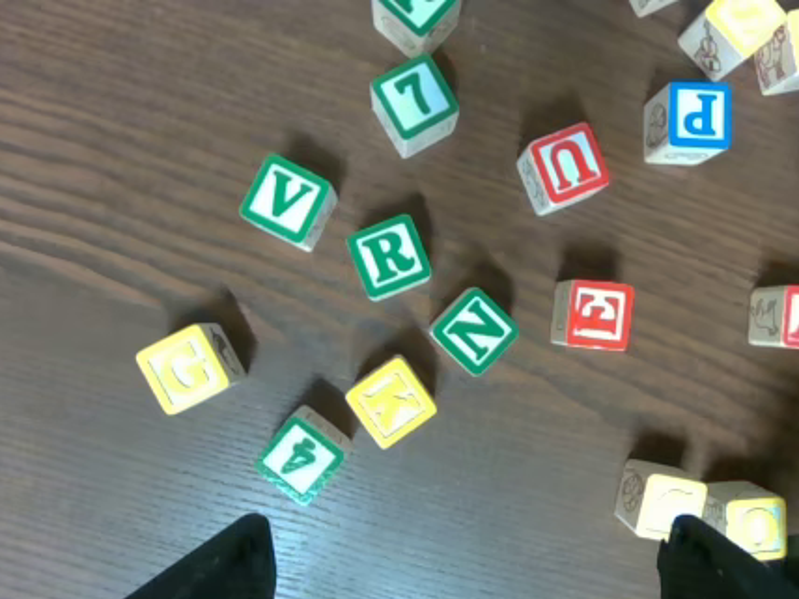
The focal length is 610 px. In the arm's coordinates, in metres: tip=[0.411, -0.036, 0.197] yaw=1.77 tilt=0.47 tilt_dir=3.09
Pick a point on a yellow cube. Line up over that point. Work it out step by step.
Yellow cube: pixel (391, 402)
Going straight down, the gripper lands at: (411, 412)
Gap right in the picture ≈ -0.008 m
Gap up in the picture ≈ 0.005 m
Picture right, in the arm's axes = (cos(yaw), sin(yaw)) = (cos(1.77), sin(1.77)) = (-0.198, 0.980)
Picture up, in the arm's axes = (-sin(yaw), cos(yaw)) = (-0.980, -0.198)
Move = gap right * picture right + gap up * picture up = -0.008 * (-0.198, 0.980) + 0.005 * (-0.980, -0.198) = (-0.003, -0.009) m
Target = tip + move = (0.411, -0.036) + (-0.003, -0.009) = (0.408, -0.045) m
Length of the move = sqrt((-0.003)^2 + (-0.009)^2) = 0.009 m
Already lined up (within 0.02 m)? 0.009 < 0.02, so yes
